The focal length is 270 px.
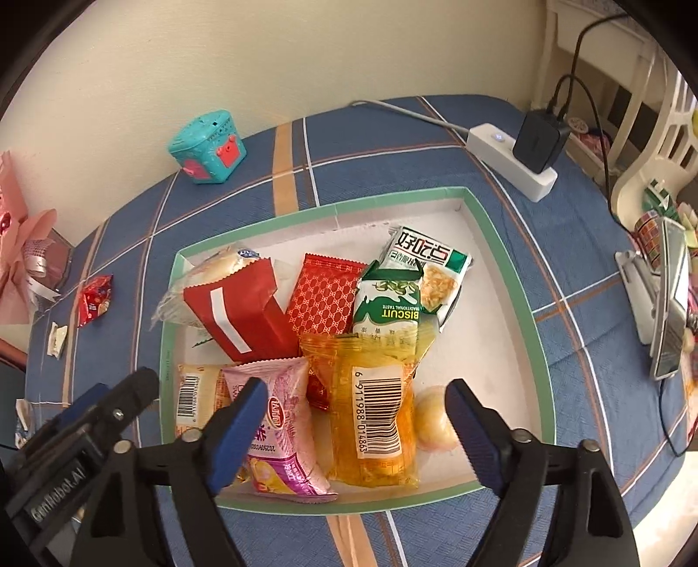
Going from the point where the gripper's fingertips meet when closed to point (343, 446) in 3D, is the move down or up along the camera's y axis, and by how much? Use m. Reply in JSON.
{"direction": "down", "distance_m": 0.037}

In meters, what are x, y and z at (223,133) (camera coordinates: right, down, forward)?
(-0.167, -0.223, 0.260)

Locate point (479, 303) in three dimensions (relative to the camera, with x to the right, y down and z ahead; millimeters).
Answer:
(100, -3, 197)

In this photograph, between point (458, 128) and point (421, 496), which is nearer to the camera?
point (421, 496)

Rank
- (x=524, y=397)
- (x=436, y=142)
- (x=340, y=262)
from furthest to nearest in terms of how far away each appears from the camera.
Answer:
(x=436, y=142), (x=340, y=262), (x=524, y=397)

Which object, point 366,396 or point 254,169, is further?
point 254,169

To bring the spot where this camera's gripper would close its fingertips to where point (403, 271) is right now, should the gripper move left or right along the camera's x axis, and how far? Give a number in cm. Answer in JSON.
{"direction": "right", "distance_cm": 3.1}

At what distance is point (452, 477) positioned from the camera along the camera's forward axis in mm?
152

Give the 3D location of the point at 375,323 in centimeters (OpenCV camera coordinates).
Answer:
(1.3, 1.0, 16.2)

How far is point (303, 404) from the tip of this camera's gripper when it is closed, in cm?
4.5

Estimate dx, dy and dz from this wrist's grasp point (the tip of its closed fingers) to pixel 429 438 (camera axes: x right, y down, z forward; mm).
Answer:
(44, 42, 13)

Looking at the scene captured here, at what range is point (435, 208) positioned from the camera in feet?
0.76

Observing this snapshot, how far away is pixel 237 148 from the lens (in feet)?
0.98

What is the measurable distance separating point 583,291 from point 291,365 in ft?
0.87

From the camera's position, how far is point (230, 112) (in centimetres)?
30.1

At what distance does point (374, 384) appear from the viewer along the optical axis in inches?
4.85

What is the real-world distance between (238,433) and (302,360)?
0.08m

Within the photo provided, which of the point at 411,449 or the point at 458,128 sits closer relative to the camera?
the point at 411,449

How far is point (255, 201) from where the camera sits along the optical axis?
27.0 cm

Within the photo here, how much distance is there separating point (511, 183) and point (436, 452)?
11.19 inches

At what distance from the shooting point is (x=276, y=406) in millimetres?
143

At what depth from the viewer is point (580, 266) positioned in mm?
196

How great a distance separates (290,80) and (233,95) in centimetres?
8.9

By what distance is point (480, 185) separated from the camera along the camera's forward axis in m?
0.24

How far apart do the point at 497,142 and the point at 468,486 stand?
0.34 metres

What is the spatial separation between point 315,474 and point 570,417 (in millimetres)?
201

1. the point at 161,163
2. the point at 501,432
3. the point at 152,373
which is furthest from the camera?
the point at 161,163
